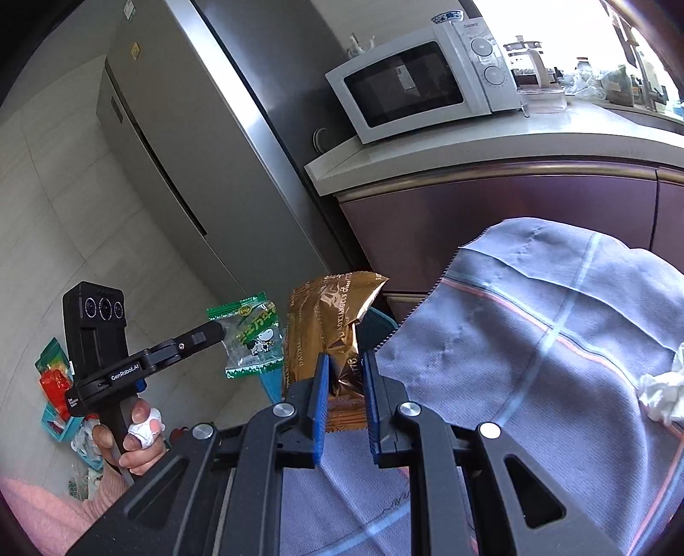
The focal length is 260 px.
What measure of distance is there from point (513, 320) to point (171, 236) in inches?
50.88

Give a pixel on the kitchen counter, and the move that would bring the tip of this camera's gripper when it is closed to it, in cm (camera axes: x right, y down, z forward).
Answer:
[513,141], offset (26.9, -28.4, 16.9)

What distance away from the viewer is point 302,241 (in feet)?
2.01

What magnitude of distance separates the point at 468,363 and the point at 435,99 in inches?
22.96

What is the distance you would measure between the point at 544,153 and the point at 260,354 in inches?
18.95

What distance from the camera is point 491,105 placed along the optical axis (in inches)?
15.65

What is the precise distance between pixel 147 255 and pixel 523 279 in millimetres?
1360

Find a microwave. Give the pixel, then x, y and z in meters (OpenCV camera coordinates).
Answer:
(428,81), at (0.191, -0.489, 0.422)

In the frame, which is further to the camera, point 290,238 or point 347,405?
point 290,238

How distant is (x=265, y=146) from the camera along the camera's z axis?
0.48 metres

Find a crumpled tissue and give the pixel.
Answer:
(662, 393)

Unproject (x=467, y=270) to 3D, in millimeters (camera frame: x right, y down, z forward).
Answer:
(120, -26, 234)

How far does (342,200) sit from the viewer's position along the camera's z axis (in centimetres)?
58.3

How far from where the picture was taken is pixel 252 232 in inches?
26.89

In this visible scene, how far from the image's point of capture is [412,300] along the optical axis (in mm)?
700

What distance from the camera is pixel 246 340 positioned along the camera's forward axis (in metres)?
0.21

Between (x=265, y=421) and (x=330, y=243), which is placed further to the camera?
(x=330, y=243)

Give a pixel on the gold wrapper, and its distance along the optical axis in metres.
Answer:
(328, 329), 0.126 metres

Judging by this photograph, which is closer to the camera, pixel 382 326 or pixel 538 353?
pixel 538 353

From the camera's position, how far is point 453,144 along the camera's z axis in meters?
0.36

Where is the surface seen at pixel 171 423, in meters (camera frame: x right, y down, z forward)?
(-0.924, 0.675, 1.073)
